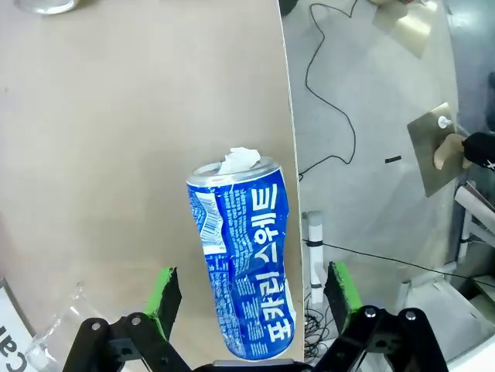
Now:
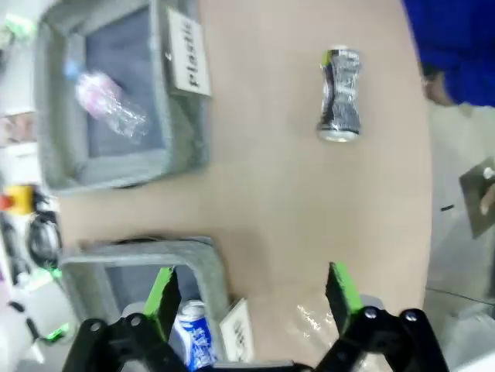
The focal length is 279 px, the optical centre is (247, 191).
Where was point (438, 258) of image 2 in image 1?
[384, 218]
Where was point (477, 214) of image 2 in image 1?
[431, 168]
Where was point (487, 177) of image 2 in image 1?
[442, 126]
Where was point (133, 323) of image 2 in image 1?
on the gripper
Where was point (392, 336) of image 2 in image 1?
on the gripper
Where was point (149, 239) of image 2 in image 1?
out of view
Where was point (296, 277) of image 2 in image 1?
[43, 261]
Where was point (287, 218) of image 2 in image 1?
[7, 159]
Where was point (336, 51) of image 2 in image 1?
out of view
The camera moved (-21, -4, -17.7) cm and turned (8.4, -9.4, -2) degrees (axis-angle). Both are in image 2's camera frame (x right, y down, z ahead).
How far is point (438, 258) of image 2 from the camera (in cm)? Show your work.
In image 1: (384, 218)
Lens distortion: too large to triangulate
Estimated depth ≈ 119.8 cm
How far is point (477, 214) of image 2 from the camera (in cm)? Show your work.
In image 1: (431, 168)
Lens distortion: too large to triangulate
Estimated depth ≈ 113.9 cm
